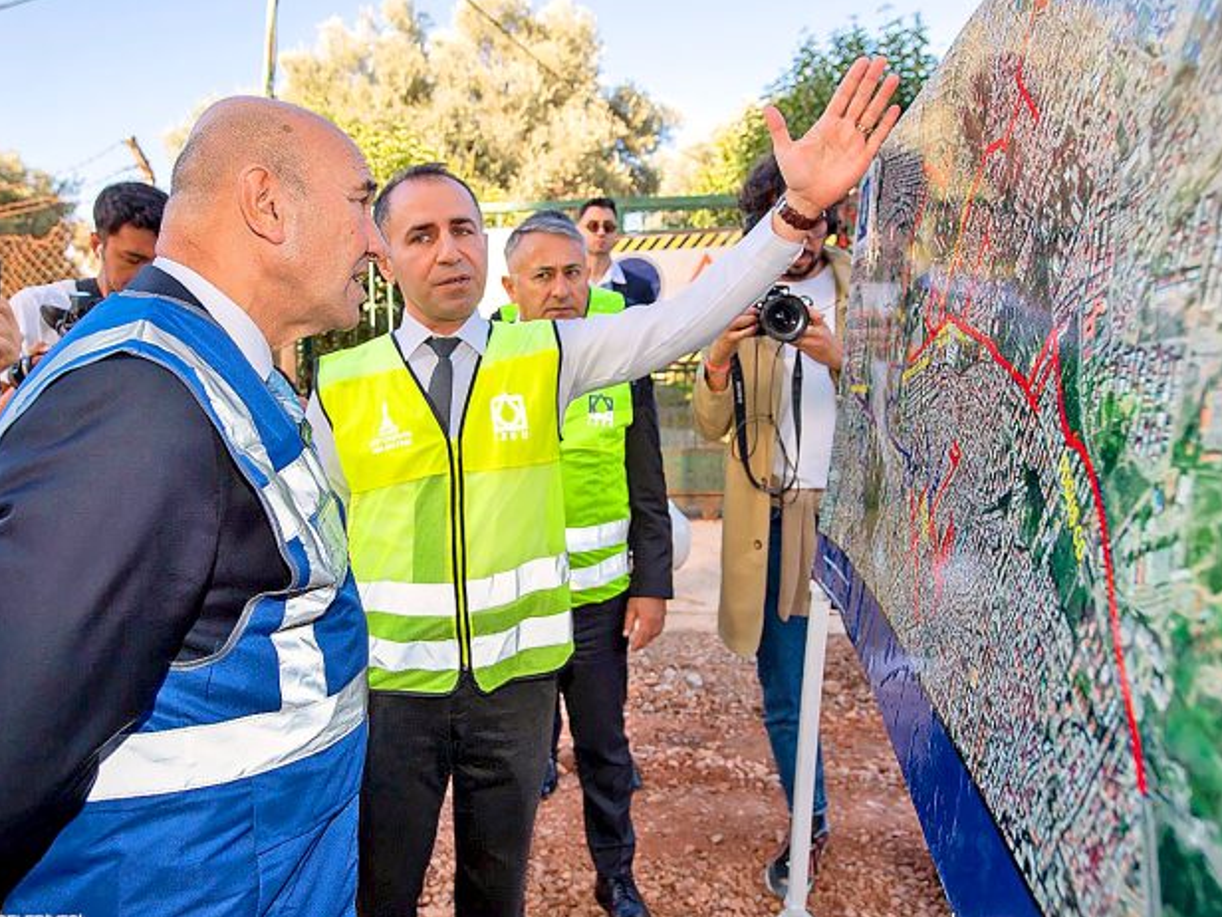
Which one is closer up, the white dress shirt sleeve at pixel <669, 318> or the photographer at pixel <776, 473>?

The white dress shirt sleeve.

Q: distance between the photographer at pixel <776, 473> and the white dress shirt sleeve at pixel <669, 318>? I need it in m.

About 0.80 m.

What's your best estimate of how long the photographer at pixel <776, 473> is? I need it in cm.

I'd say 166 cm.

